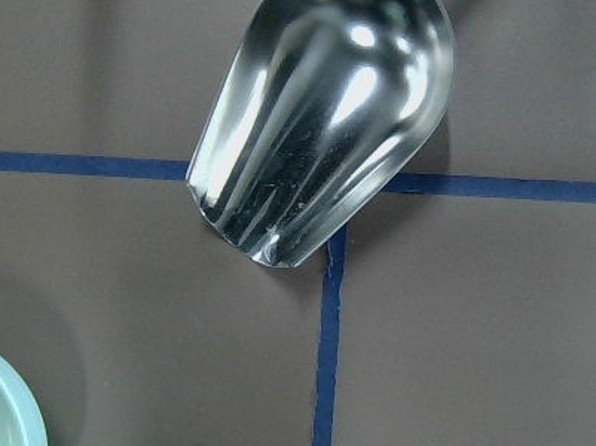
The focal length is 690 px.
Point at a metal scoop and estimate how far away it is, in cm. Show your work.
Pixel: (335, 89)
Opposite edges: (237, 50), (429, 136)
Apparent size = √((429 - 237)² + (136 - 50)²) = 210 px
Real size ≈ 9.7 cm
Distance = focal length × real size / apparent size = 690 × 9.7 / 210 = 31.9 cm
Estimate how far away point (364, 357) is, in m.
0.34
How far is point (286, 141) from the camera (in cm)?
32.7
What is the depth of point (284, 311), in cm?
34.7
